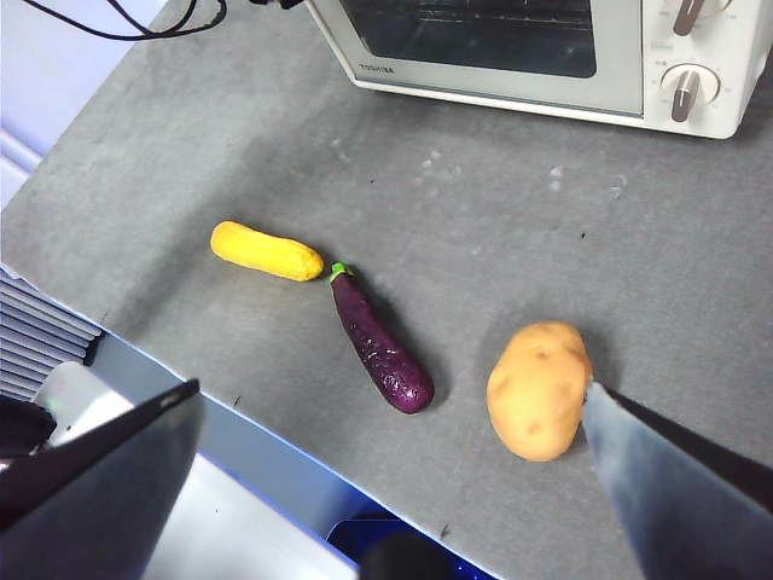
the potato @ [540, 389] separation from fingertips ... 23 centimetres.
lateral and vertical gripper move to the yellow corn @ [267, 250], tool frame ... Shift 12 centimetres left and 8 centimetres down.
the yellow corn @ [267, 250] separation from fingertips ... 41 centimetres.
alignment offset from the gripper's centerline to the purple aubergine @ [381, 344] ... 1 centimetre left, then 12 centimetres down.
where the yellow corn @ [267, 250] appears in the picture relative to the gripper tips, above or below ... Above.
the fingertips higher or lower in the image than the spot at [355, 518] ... Higher.
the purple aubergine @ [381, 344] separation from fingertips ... 29 centimetres.
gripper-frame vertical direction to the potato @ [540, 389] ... It's down in the gripper's frame.
